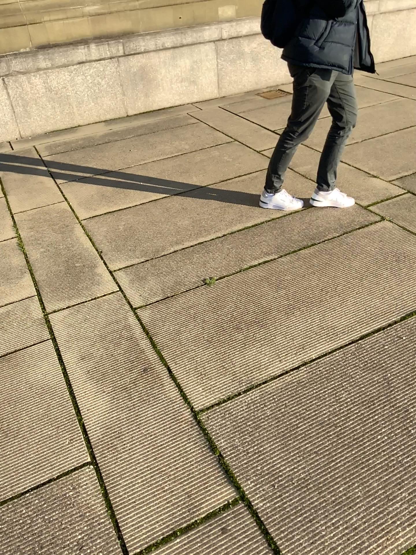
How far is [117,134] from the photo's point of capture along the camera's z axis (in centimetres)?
479

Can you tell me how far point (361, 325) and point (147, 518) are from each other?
1.24m

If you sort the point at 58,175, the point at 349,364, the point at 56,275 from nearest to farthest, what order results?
the point at 349,364 → the point at 56,275 → the point at 58,175

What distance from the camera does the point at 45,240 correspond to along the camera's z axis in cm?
298

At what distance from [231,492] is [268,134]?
3553 millimetres

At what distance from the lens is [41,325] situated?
7.42 ft

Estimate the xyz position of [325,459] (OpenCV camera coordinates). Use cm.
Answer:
(40, 64, 156)

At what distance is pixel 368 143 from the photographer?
384 cm

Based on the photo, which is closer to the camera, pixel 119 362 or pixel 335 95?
pixel 119 362

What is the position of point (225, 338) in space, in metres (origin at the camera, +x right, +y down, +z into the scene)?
(0.08, 0.31, 2.10)

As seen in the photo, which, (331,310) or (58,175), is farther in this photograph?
(58,175)

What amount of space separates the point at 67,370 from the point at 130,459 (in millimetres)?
552

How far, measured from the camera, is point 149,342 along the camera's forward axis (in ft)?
6.76

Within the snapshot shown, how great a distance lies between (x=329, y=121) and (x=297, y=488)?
226 centimetres

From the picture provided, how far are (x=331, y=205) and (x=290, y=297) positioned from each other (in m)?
1.03

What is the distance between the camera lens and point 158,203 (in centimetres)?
333

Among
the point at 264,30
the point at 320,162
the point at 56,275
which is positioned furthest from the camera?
the point at 320,162

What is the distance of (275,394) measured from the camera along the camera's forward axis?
180cm

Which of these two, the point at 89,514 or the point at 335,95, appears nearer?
the point at 89,514

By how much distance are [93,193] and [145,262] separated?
1.16 metres

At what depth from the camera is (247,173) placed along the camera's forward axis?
3615mm

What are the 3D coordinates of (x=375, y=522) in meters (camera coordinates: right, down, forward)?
(0.50, 0.75, 1.37)

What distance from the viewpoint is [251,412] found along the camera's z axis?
1.74 m
